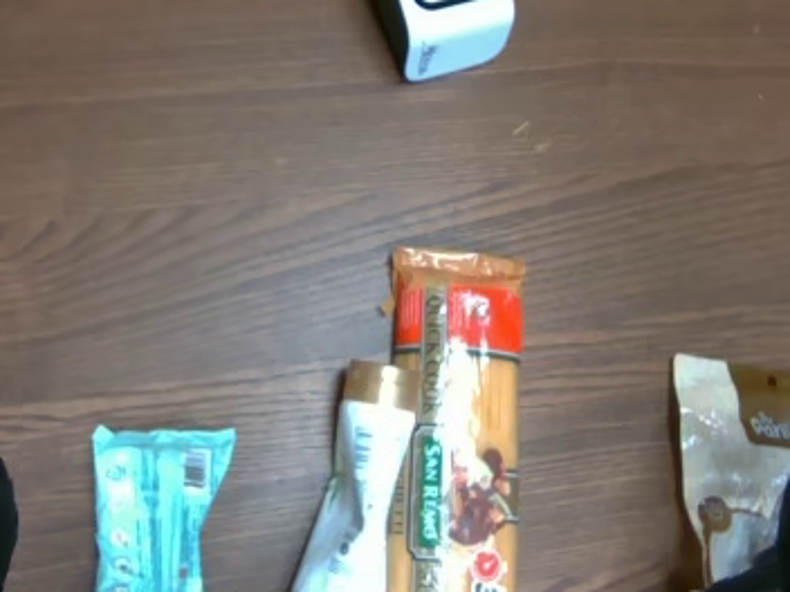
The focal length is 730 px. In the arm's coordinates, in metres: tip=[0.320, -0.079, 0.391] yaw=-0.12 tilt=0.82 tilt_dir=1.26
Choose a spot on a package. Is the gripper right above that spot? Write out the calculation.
Package: at (454, 541)
Going straight down, the gripper lands at: (258, 495)
Error right in the picture ≈ 0.120 m
Error up in the picture ≈ -0.026 m
Picture right, in the arm's axes = (cos(yaw), sin(yaw)) = (cos(-0.12), sin(-0.12)) = (0.993, -0.120)
Picture up, in the arm's axes = (-sin(yaw), cos(yaw)) = (0.120, 0.993)
Move = error right · picture right + error up · picture up = 0.120 · (0.993, -0.120) + (-0.026) · (0.120, 0.993) = (0.116, -0.040) m
Target = tip + move = (0.320, -0.079) + (0.116, -0.040) = (0.436, -0.119) m
Distance to move = √(0.116² + (-0.040)²) = 0.123 m
Lined up (within 0.02 m)? 0.123 ≥ 0.02, so no
